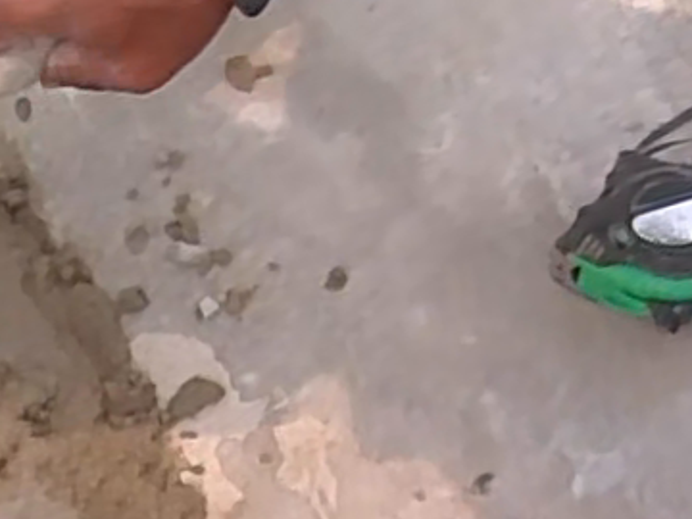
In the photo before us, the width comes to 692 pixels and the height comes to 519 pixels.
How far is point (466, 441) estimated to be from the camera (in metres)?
0.554

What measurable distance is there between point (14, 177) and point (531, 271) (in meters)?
0.277

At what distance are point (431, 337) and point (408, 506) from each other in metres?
0.087

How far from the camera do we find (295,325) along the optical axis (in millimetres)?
585

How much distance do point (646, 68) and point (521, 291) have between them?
0.153 m

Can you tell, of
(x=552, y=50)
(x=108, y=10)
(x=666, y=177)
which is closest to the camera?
(x=108, y=10)

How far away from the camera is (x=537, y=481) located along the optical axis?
54.5cm

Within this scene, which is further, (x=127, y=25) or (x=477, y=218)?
(x=477, y=218)

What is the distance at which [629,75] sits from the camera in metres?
0.644

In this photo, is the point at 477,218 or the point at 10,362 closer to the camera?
the point at 10,362

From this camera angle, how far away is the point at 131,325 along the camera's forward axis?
583 mm

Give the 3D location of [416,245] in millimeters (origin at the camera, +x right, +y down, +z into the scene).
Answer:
(36, -7, 602)

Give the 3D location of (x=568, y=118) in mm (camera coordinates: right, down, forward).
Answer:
(119, -76, 636)

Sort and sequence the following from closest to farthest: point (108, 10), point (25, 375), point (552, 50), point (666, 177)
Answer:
point (108, 10)
point (25, 375)
point (666, 177)
point (552, 50)

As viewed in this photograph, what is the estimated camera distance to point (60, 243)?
23.83 inches

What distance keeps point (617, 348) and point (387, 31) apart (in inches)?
8.76

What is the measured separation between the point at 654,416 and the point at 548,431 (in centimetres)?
5.1

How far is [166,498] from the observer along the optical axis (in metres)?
0.534

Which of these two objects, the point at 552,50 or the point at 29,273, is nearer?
the point at 29,273

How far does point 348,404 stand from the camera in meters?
0.564

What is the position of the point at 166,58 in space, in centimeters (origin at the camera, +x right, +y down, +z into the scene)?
(-6.7, -7.5, 43.6)

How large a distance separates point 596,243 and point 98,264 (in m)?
0.250

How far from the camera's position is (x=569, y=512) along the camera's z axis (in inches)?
21.21
